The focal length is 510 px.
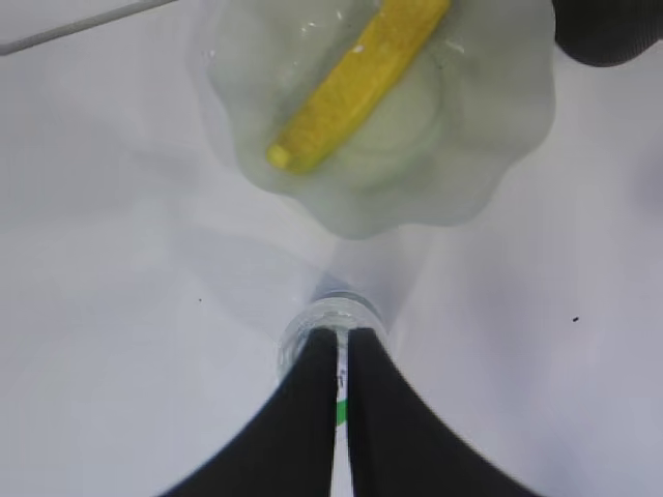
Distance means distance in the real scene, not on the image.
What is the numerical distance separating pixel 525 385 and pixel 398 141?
19.4 centimetres

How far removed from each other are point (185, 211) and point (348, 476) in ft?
0.74

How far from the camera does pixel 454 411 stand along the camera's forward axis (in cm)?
36.1

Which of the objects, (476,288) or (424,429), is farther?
(476,288)

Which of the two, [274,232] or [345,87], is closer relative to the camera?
[345,87]

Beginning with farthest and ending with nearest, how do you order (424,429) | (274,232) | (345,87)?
(274,232)
(345,87)
(424,429)

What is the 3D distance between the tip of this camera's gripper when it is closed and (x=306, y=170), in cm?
23.5

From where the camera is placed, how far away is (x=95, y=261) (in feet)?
1.26

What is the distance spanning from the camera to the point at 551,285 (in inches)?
14.16

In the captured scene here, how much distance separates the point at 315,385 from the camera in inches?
3.56

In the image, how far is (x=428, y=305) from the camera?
0.36 metres

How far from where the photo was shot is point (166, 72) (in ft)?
1.27

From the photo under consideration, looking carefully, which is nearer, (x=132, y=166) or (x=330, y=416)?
(x=330, y=416)

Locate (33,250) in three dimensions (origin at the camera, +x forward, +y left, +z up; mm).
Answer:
(390, 226, -14)

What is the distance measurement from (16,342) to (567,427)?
405 millimetres

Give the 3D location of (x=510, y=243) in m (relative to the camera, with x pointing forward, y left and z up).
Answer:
(0.363, -0.126, -0.009)

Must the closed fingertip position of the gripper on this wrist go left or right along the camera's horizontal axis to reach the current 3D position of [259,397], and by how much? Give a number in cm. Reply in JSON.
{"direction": "left", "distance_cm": 5.5}

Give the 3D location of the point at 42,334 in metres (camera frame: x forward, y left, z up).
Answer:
(0.386, 0.217, -0.078)

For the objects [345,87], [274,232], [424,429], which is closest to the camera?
[424,429]

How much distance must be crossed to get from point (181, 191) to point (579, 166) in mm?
288

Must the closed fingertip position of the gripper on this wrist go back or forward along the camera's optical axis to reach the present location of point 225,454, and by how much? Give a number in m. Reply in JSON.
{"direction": "back", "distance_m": 0.049}

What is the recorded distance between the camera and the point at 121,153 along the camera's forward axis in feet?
1.27

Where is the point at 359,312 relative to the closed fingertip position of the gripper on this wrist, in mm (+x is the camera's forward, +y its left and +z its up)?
(244, -18, -26)

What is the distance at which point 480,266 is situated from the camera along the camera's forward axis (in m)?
0.36

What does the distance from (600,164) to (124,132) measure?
347 mm

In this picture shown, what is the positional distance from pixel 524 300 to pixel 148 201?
284mm

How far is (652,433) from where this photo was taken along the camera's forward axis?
13.80 inches
